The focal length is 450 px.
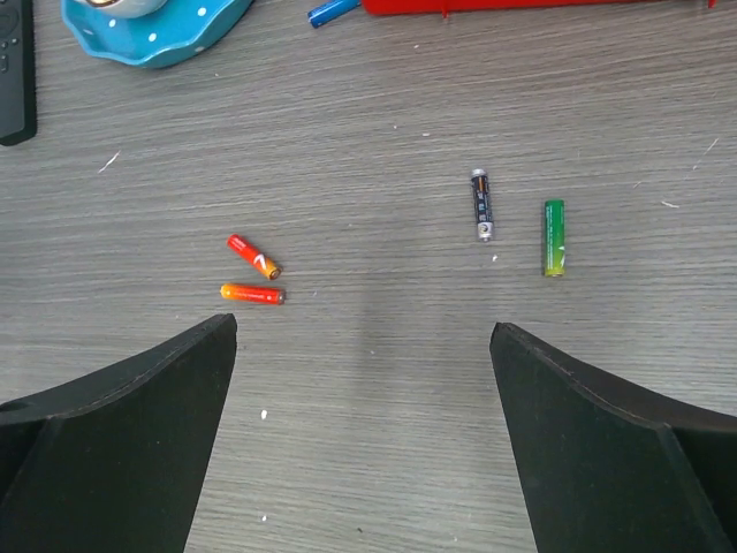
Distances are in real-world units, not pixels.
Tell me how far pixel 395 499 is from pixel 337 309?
115 millimetres

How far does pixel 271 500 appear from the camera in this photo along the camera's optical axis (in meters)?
0.275

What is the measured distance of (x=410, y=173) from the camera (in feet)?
0.930

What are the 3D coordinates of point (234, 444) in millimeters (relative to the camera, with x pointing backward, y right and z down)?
(-288, -87, 108)

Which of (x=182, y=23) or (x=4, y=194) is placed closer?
(x=182, y=23)

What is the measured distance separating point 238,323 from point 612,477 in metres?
0.259

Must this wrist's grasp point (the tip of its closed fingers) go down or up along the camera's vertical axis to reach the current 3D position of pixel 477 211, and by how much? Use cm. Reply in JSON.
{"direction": "up", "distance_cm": 5.5}

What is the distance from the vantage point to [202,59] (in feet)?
1.140

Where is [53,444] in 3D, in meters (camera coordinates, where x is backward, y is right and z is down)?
(-0.064, -0.046, 0.024)

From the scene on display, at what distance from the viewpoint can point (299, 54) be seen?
1.056ft

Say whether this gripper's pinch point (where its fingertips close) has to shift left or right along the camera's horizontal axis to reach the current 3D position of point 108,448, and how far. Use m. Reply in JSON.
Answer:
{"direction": "left", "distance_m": 0.043}

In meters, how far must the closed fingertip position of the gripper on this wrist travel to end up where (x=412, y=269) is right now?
0.129

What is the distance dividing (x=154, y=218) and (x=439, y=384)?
0.239 meters

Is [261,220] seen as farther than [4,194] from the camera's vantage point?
No

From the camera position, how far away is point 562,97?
264 millimetres

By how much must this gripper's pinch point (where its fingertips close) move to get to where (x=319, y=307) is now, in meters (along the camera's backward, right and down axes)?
(-0.137, -0.029, 0.002)

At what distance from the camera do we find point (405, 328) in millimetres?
269

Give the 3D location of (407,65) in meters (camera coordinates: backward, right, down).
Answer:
(-0.296, 0.024, -0.139)

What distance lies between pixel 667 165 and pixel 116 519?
0.283m

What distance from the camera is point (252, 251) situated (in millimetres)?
297

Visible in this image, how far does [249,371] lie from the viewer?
0.293m

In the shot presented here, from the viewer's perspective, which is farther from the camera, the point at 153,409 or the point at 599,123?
the point at 599,123

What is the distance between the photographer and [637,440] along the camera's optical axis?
0.070 meters

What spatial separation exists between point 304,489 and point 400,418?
7.3cm

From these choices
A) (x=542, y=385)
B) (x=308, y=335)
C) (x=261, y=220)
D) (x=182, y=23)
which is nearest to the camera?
(x=542, y=385)

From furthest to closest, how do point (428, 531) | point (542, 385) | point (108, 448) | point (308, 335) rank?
point (308, 335) → point (428, 531) → point (542, 385) → point (108, 448)

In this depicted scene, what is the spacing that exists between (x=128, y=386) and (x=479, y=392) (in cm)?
20.2
